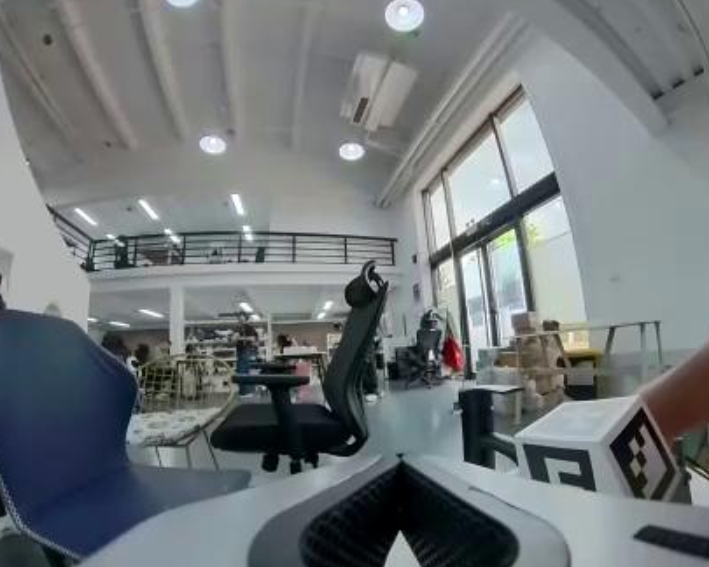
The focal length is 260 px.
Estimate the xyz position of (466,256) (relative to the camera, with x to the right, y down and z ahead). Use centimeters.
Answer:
(193.9, -51.4, 438.4)

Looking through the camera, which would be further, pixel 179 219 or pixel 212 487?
pixel 179 219

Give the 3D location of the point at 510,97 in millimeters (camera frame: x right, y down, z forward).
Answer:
(2053, -2716, 3011)

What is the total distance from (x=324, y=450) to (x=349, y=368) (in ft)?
1.08

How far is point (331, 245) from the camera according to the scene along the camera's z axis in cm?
569.0

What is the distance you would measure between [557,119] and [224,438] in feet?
12.53

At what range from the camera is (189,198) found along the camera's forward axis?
485.9 cm

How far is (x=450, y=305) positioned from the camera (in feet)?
15.44

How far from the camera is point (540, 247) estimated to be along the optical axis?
9.480 feet

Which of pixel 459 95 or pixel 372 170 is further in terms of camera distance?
pixel 372 170

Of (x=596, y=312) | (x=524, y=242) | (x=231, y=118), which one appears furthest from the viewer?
(x=231, y=118)

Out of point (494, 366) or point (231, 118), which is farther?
point (231, 118)

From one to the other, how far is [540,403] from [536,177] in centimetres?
275.4

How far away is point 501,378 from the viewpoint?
212.5 centimetres

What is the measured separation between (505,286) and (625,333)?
1.95 meters

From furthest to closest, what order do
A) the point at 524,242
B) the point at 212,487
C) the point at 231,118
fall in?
the point at 231,118 > the point at 524,242 > the point at 212,487

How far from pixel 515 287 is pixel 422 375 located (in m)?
2.10

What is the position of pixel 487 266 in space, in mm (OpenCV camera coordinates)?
(2070, -306, 3845)

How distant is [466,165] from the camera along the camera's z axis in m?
4.31

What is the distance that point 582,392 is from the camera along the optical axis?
5.849 ft

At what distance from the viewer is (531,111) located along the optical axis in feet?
9.27

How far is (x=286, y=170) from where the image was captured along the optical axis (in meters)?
5.36

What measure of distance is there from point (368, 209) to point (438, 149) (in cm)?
207.2
